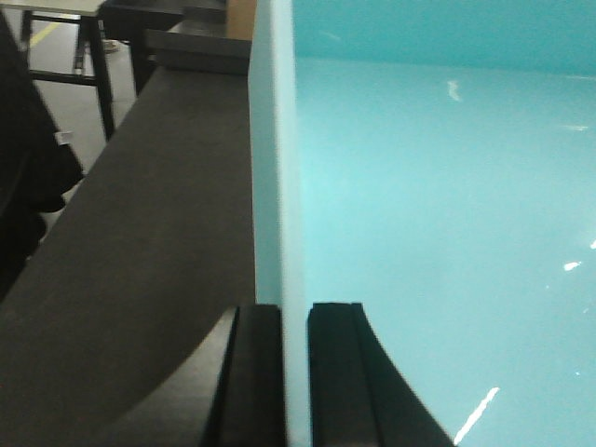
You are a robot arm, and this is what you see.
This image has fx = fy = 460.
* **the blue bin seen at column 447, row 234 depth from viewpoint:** 0.211 m
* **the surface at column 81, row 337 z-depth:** 0.489 m
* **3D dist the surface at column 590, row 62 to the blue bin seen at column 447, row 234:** 0.125 m
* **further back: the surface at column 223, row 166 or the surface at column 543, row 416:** The surface at column 223, row 166
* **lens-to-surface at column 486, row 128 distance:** 0.227 m
